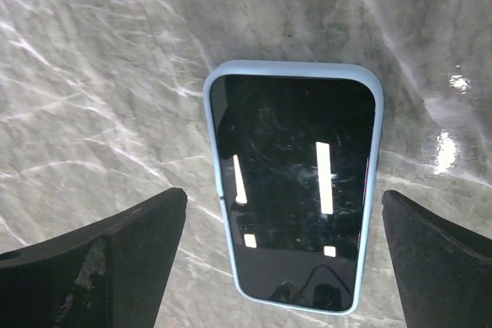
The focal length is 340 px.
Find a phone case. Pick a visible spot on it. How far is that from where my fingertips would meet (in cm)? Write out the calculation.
Where the fingertips would meet: at (281, 195), depth ≈ 14.9 cm
Phone case: at (294, 68), depth ≈ 13.3 cm
Ahead = object depth - fingertip depth = 13.3 - 14.9 = -1.6 cm
Right of the fingertips ≈ 0.5 cm
Down from the fingertips ≈ -5.2 cm
Total distance = √(ahead² + right² + down²) = √((-1.6)² + 0.5² + (-5.2)²) = 5.5 cm
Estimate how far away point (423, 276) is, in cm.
10.0
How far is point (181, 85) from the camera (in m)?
0.16
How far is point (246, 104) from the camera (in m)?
0.14
